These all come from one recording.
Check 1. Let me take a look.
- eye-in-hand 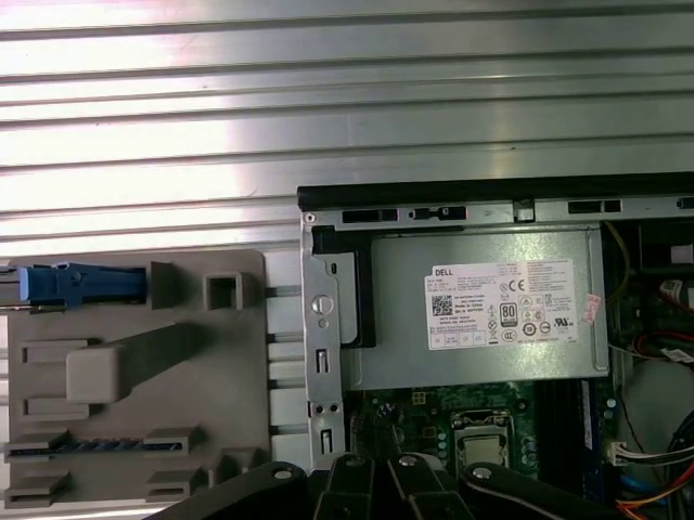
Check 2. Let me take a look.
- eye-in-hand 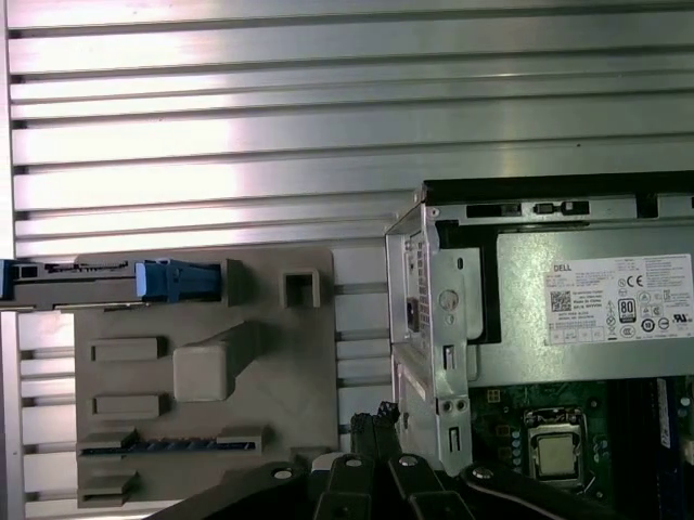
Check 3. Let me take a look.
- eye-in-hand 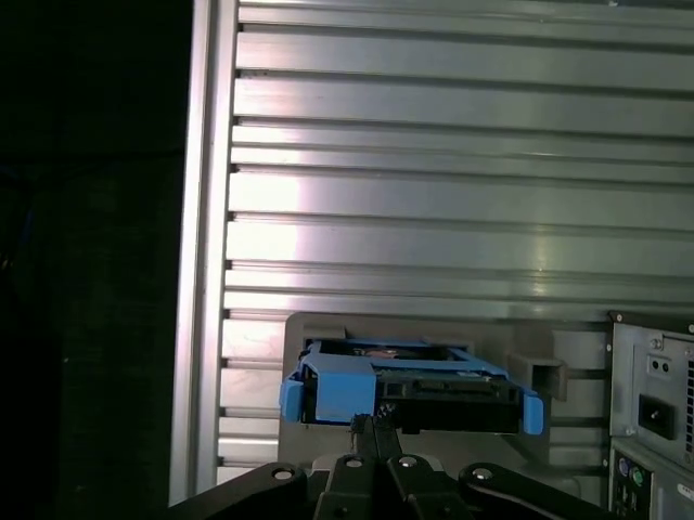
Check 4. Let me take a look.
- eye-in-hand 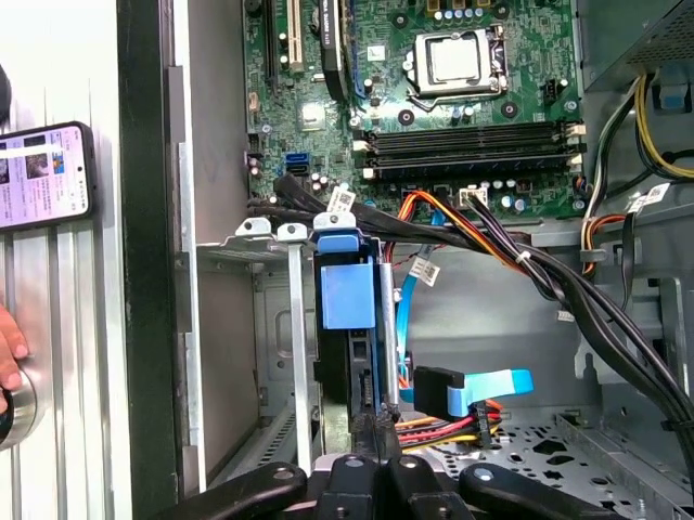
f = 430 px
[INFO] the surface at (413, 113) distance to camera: 0.315 m.
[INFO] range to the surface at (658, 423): 0.245 m.
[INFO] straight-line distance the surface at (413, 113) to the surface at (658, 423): 0.251 m.
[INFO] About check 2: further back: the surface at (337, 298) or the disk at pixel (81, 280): The surface at (337, 298).
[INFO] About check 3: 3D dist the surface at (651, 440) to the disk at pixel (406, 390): 0.243 m.
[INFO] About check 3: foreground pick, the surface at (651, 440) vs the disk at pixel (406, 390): The disk at pixel (406, 390).
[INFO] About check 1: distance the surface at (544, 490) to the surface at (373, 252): 0.137 m.
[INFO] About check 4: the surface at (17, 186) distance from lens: 0.344 m.
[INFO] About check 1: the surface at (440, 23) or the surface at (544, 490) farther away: The surface at (440, 23).
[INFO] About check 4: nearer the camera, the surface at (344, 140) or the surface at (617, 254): The surface at (617, 254).
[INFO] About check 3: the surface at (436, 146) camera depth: 0.355 m.
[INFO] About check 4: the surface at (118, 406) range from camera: 0.345 m.
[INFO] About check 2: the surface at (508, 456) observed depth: 0.347 m.
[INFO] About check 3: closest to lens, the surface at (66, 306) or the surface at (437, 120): The surface at (437, 120).
